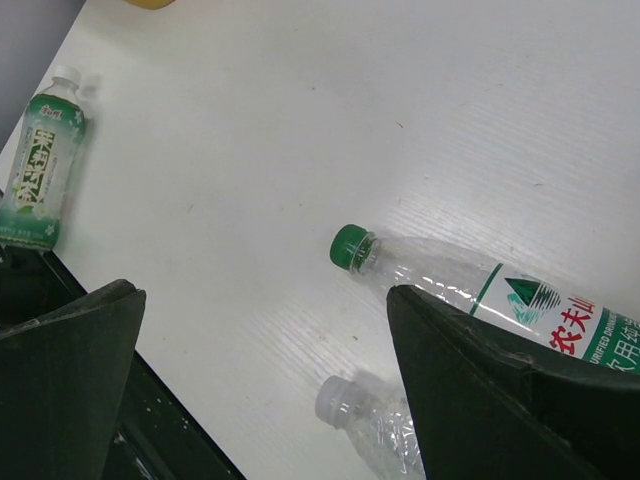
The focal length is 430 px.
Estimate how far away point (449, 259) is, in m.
0.30
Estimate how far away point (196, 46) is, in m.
0.47
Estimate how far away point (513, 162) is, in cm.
29.7
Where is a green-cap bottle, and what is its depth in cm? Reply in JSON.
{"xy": [500, 300], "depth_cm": 23.0}
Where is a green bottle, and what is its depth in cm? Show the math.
Pixel: (40, 165)
Edge pixels: (22, 247), (67, 72)
Size in pixels = sqrt((67 - 22)^2 + (247 - 72)^2) = 181 px
Actual size: about 21.2 cm
Depth = focal length * actual size / size in pixels = 430 * 21.2 / 181 = 50.4 cm
